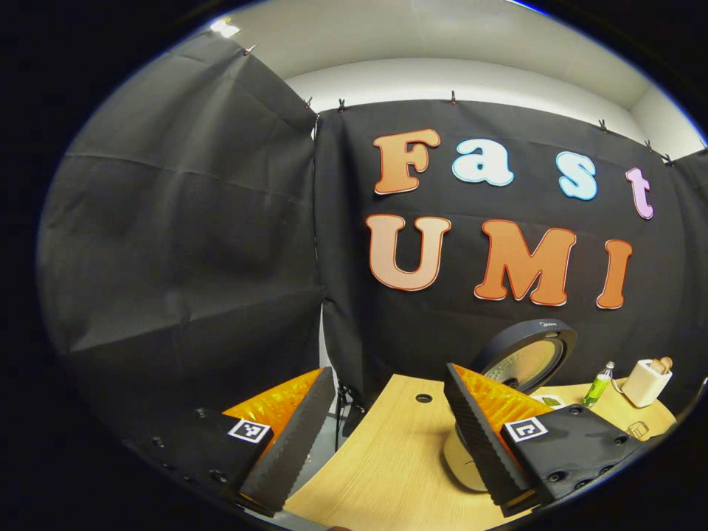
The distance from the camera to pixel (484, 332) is 29 in.
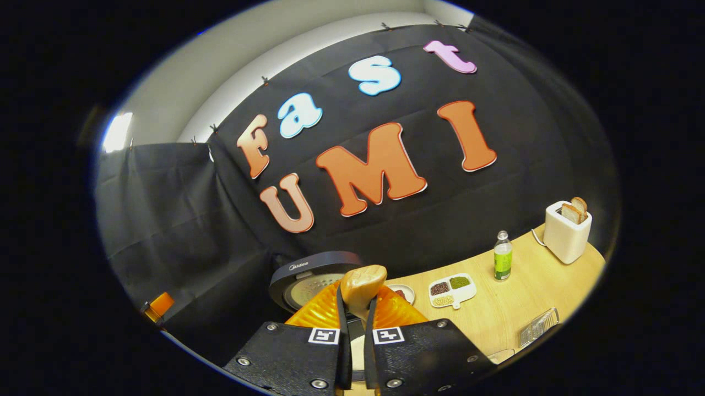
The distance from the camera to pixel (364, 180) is 27 in.
